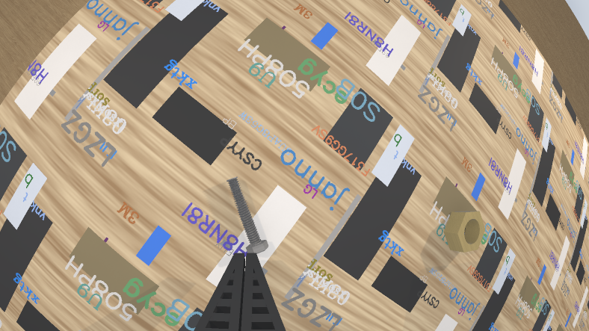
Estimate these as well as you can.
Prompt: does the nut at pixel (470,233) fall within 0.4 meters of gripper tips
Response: yes

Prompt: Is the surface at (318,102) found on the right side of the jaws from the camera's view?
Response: yes

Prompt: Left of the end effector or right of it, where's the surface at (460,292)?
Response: right

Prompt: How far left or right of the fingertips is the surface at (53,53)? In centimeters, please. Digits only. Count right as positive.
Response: -11.5

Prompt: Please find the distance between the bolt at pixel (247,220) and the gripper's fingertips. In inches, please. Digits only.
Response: 0.7

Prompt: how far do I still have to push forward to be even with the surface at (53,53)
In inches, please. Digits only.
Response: 2.4

